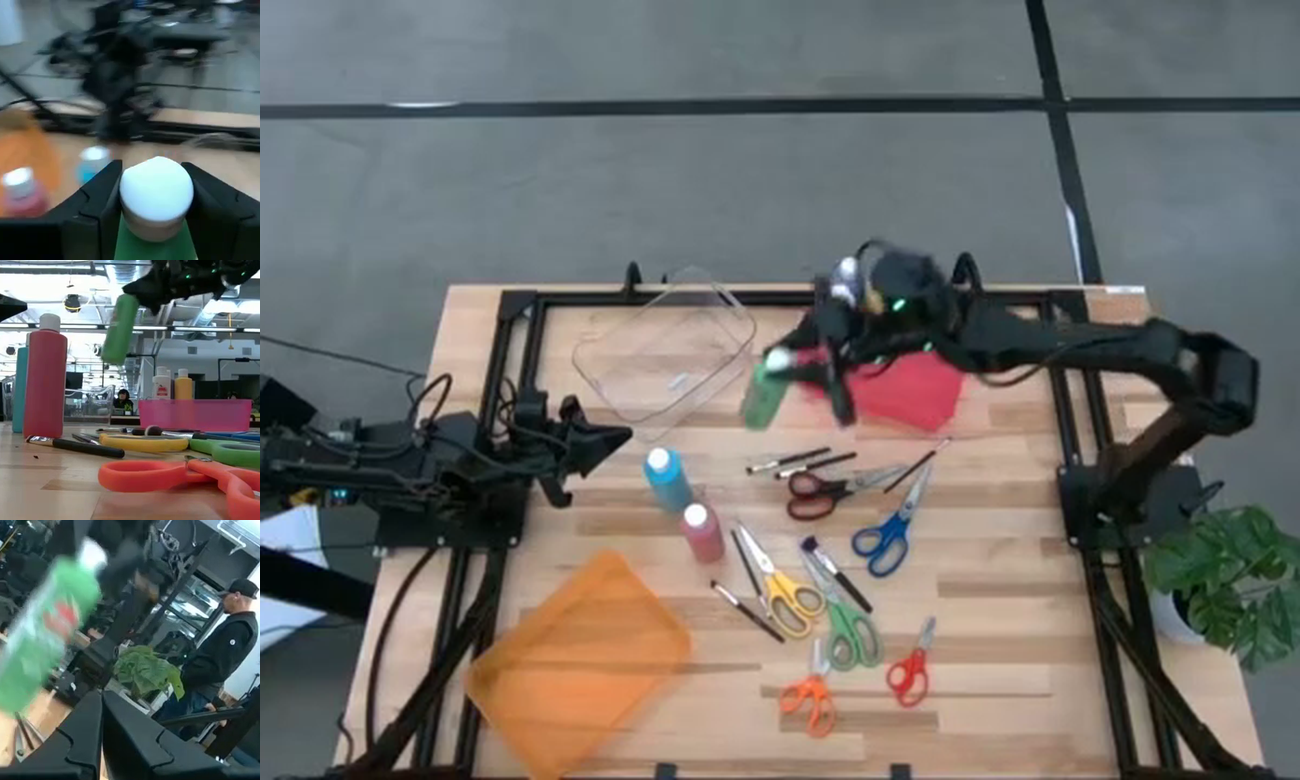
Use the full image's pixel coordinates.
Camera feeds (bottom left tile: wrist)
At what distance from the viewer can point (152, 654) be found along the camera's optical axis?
0.84 metres

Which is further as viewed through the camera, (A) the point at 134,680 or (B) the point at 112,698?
(A) the point at 134,680

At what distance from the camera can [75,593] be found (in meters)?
0.26

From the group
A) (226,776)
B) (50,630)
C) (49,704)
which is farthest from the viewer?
(49,704)

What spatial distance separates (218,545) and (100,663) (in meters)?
4.48

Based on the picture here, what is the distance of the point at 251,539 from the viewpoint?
14.601 feet

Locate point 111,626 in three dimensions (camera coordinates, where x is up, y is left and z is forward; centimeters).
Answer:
(5.8, 4.7, 74.0)

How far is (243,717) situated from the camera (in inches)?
30.76

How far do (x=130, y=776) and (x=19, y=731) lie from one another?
46.4cm

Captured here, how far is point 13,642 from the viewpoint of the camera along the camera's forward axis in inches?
9.31

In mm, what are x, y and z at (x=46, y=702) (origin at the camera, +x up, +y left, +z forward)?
(-121, 191, 669)

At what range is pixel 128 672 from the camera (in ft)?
2.66

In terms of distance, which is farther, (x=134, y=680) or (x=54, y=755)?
(x=134, y=680)

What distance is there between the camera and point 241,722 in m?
0.78

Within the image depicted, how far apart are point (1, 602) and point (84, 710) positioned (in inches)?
173.99

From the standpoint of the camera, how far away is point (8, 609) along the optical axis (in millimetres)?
4061

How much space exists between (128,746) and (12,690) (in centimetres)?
19.1
